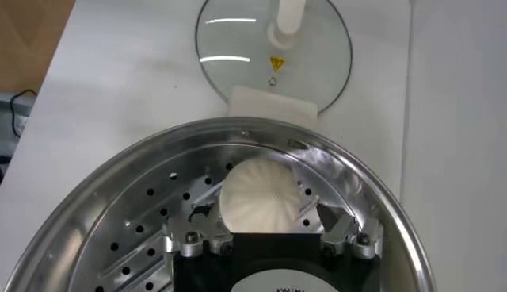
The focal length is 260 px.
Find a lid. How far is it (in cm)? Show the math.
Location: (238, 72)
Edge pixels: (198, 57), (352, 57)
Span in the image = 352 - 198 = 154 px
Actual span: about 28.6 cm
Depth = focal length * actual span / span in the image = 260 * 28.6 / 154 = 48.3 cm
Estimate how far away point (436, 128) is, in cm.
48.6
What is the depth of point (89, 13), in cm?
42.8
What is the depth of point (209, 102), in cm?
43.3
